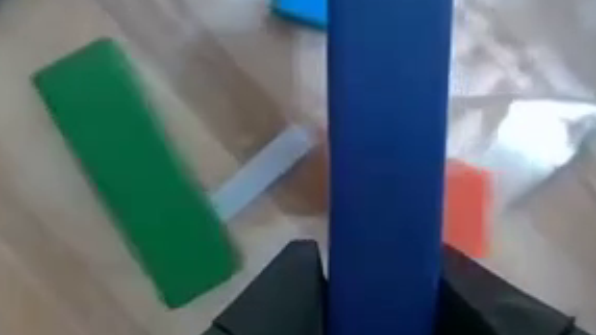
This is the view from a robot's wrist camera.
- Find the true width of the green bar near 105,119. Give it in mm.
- About 24 millimeters.
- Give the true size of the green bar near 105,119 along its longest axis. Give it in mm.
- Around 76 millimeters long.
